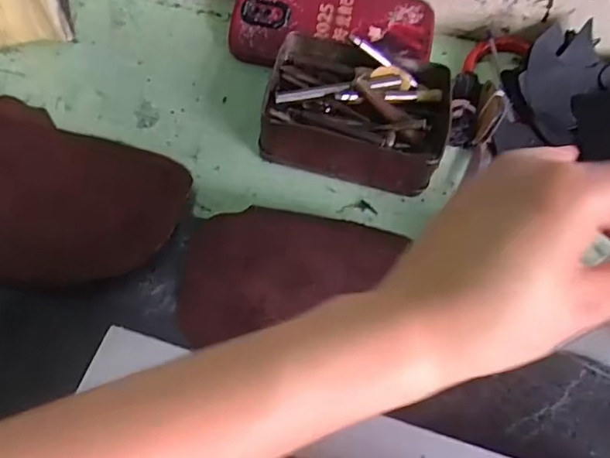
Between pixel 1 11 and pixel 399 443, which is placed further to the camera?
pixel 1 11

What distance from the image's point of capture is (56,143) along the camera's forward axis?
1.150 feet

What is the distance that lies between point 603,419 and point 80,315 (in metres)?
0.296

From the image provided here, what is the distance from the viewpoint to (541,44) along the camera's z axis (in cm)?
40.4

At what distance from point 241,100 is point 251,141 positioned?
1.59 inches

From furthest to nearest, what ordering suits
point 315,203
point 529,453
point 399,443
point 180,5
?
1. point 180,5
2. point 315,203
3. point 529,453
4. point 399,443

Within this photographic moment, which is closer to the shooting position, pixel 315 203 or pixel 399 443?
pixel 399 443

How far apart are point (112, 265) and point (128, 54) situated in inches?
7.93

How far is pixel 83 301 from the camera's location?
0.985 feet

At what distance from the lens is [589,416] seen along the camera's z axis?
293 mm

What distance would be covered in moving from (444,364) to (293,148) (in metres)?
0.218

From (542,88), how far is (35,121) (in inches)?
14.42

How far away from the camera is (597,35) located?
438 mm

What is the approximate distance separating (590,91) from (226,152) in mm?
287

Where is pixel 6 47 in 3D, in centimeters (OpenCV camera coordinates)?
(-23.2, -14.1, 41.3)

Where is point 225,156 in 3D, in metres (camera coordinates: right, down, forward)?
(-0.058, -0.053, 0.388)

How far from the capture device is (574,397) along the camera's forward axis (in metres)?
0.298

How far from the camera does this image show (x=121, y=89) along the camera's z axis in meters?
0.409

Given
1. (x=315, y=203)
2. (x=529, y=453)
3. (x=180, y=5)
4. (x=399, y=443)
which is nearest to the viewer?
(x=399, y=443)

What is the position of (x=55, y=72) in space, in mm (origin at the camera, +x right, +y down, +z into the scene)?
(-194, -122, 413)

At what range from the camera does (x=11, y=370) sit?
279mm

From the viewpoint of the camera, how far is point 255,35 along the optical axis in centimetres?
42.6

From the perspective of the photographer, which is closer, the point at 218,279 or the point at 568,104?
the point at 218,279
